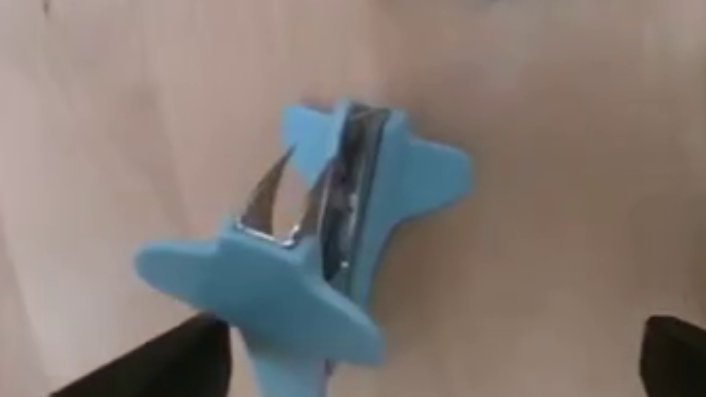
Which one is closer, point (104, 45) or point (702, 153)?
point (702, 153)

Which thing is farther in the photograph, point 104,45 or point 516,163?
point 104,45

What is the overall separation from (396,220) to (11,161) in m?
0.090

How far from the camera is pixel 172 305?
14.8cm

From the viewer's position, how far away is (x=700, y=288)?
0.116m

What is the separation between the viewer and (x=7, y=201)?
6.20 inches

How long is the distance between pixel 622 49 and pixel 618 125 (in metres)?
0.013

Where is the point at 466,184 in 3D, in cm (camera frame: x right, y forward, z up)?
(2.1, 12.4, 0.2)

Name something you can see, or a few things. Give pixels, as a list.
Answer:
- pale blue stapler remover (309,254)

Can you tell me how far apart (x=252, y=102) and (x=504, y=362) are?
0.229 feet

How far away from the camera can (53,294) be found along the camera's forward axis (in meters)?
0.158

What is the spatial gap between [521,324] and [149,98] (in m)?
0.087

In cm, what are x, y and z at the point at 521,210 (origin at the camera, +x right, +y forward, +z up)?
(3.1, 12.3, -0.2)

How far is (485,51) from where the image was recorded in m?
0.121

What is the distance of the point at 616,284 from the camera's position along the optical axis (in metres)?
0.120

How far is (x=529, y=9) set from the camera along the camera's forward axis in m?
0.118

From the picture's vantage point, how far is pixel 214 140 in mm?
139

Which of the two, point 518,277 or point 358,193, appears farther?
point 518,277
